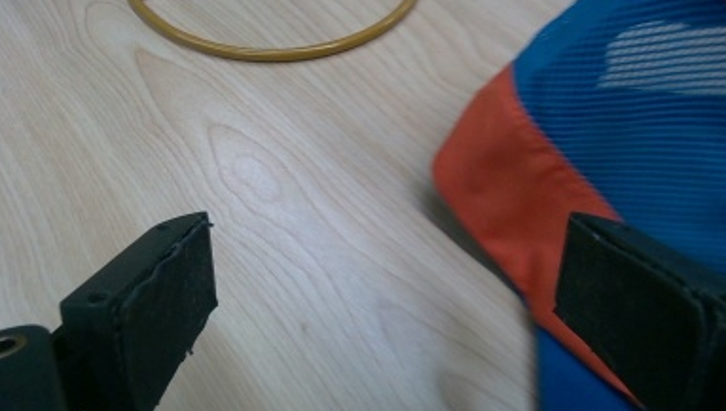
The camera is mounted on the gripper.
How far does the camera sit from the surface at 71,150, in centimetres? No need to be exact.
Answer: Approximately 16 cm.
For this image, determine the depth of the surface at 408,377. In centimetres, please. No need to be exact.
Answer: Maybe 13 cm.
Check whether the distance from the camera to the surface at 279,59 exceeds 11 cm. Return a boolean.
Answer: true
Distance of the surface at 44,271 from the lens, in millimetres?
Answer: It's about 134 mm away.
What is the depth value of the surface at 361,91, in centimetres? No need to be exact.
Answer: Close to 18 cm.
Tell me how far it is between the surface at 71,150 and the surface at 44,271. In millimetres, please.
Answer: About 50 mm.
